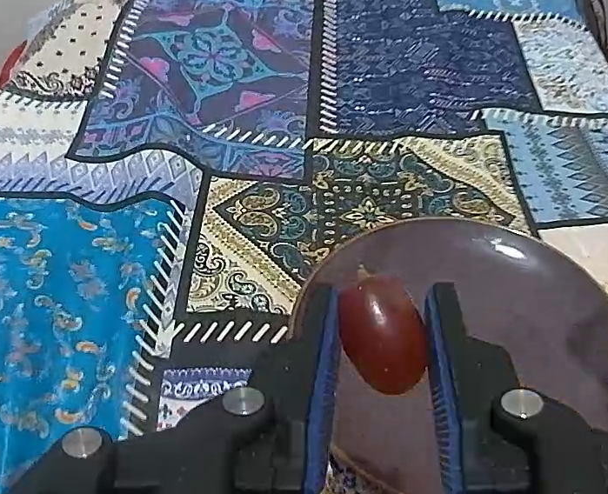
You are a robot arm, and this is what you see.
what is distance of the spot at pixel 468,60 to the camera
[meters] 0.479 meters
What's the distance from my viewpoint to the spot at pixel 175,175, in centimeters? 36.2 centimeters
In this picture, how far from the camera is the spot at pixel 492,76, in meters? 0.468 meters
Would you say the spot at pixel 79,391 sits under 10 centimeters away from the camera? no
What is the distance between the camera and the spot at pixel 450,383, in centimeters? 8.7 centimeters
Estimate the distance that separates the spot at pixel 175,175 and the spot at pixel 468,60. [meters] 0.305 meters
